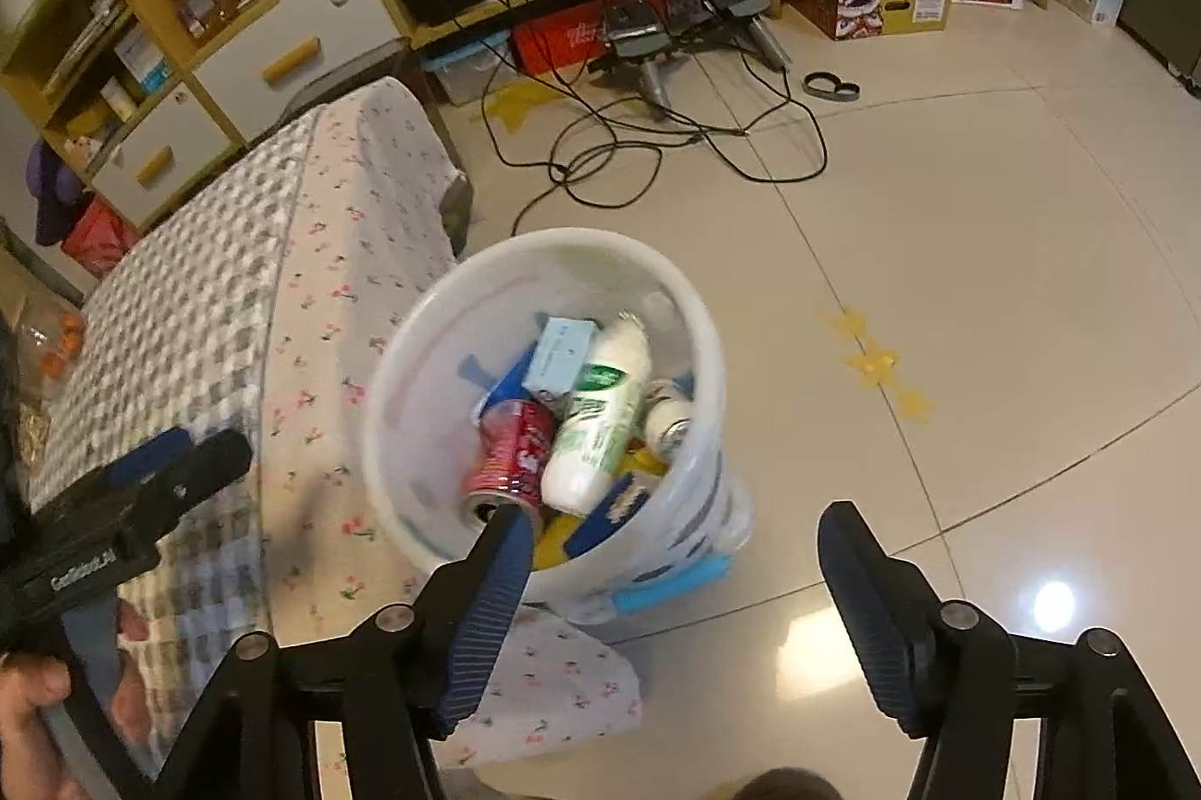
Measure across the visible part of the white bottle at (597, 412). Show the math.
Actual span ≈ 3.7 cm
Opposite edges: (571, 403), (633, 426)
Apparent span = √((633 - 571)² + (426 - 403)²) = 66 px
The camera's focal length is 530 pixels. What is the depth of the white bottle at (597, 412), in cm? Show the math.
Depth = focal length · actual span / apparent span = 530 · 3.7 / 66 = 29.7 cm
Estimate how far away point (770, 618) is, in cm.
45.5
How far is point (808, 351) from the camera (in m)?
0.56
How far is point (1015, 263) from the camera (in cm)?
56.8
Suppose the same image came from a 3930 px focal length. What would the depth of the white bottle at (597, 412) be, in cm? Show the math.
Depth = focal length · actual span / apparent span = 3930 · 3.7 / 66 = 220.3 cm
